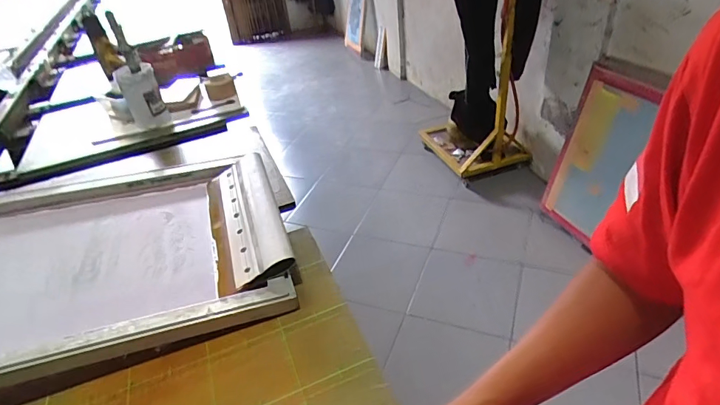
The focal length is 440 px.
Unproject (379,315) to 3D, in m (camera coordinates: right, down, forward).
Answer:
(0.077, 0.445, 1.732)

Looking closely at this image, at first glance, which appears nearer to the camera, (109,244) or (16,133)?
(109,244)

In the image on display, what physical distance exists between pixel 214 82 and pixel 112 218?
1.924 ft

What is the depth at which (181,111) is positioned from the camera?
1231 mm

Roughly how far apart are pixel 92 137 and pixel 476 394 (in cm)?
138.7

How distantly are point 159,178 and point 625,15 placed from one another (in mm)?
1582

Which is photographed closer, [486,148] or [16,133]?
[16,133]

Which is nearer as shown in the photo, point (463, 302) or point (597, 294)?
point (597, 294)

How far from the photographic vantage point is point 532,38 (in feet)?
5.908

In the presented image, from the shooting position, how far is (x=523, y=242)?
195.4 centimetres

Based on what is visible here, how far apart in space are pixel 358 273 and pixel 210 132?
3.027 feet

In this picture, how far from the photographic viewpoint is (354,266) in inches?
73.91

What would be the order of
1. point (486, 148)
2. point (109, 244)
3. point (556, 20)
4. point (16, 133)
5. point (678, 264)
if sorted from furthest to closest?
point (486, 148) → point (556, 20) → point (16, 133) → point (109, 244) → point (678, 264)

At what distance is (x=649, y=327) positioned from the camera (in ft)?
1.366

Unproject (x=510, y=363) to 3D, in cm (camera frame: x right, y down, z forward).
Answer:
(14.2, 15.2, 41.5)

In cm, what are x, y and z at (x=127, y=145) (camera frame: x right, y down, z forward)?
(-60.9, -14.8, 114.9)

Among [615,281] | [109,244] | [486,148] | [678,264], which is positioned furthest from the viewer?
[486,148]

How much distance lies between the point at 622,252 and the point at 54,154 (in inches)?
64.03

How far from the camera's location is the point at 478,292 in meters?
1.760

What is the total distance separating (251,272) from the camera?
0.653 metres

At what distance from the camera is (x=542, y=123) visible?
2.201 m

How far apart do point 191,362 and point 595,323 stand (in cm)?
48.9

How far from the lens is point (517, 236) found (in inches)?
77.88
